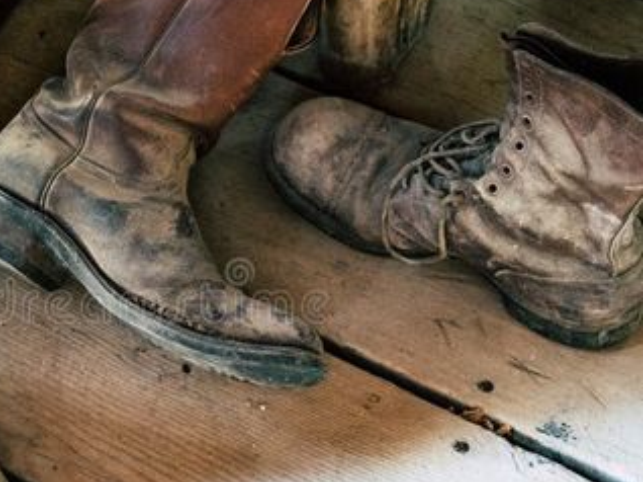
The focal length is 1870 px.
Input: Estimate how far from the lens the boot sole seen at x=67, y=258 is. A rough figure will do.
Output: 4 ft
Input: At what distance from the camera does the worn boot toe seen at x=342, y=165 appear? A rough figure will do.
Output: 4 ft
Input: Guess how far the boot heel seen at x=1, y=229 is from the lens. A rough figure will do.
Output: 4 ft
Input: please estimate depth for the spot at x=565, y=410
A rough figure will do.
Output: 4 ft
Input: How far from the camera would you say the spot at x=292, y=450 is? A rough figure will do.
Output: 4 ft
Input: How far does the spot at x=419, y=399 lie from the point of view of this shot? A rough figure will do.
Output: 4 ft
Input: Guess how far the spot at x=520, y=422 is from the lens. A rough figure will do.
Output: 4 ft
